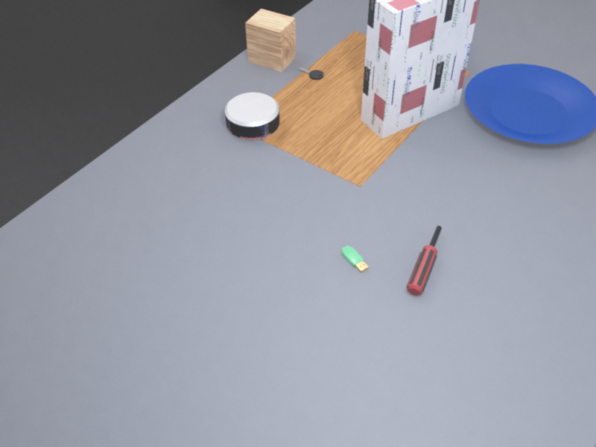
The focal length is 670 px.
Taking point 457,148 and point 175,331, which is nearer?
point 175,331

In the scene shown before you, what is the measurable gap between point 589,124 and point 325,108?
1.343 feet

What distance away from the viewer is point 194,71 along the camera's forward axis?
7.676 feet

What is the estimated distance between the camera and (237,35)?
8.202ft

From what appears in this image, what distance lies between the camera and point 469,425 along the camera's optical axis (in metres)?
0.714

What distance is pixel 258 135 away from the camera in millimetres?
1032

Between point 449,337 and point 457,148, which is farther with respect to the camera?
point 457,148

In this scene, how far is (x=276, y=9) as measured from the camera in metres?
2.628

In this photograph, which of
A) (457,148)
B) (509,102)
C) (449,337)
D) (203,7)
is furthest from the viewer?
(203,7)

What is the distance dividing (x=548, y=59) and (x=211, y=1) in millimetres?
1791

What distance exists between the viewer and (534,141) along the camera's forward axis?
3.266ft

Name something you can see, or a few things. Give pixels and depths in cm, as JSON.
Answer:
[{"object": "block", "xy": [271, 39], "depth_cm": 113.0}, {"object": "key", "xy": [313, 74], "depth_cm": 115.6}, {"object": "screwdriver", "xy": [423, 266], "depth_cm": 83.8}, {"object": "plug", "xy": [354, 258], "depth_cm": 86.5}]

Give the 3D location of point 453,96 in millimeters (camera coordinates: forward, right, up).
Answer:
(1072, 249, 203)

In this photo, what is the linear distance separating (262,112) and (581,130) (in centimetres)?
48.8

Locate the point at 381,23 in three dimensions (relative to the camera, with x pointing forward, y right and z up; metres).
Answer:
(0.918, 0.115, 0.274)

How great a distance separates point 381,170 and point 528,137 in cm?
23.7

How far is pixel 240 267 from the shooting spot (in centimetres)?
86.7

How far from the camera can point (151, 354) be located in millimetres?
779
